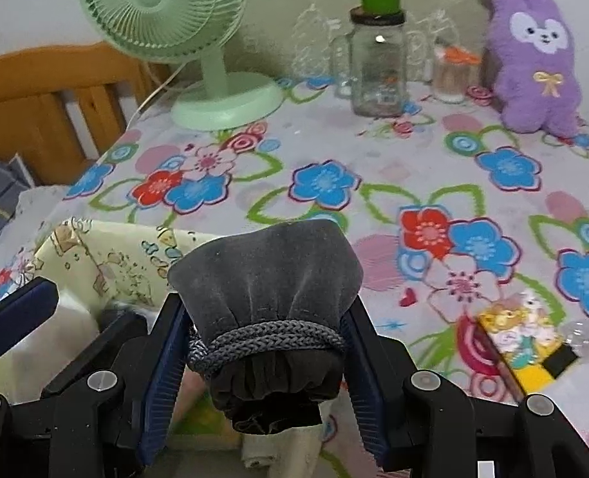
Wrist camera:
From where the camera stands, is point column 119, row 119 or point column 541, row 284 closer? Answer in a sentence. It looks like point column 541, row 284 is nearer.
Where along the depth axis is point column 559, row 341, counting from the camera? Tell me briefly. Approximately 226mm.
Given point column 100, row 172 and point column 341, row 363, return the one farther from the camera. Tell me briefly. point column 100, row 172
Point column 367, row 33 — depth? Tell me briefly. Depth: 429mm.
